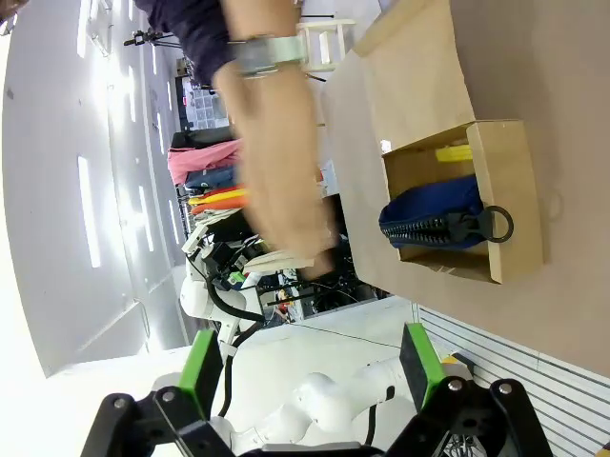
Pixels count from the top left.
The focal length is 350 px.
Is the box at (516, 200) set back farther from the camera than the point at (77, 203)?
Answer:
nope
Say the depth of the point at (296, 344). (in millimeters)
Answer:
1826 millimeters
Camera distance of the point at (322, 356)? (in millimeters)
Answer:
1817 millimeters
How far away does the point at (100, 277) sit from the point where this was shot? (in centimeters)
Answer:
296.8 centimeters
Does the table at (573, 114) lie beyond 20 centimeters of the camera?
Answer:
yep
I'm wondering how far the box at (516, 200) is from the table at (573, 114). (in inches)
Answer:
4.7 inches
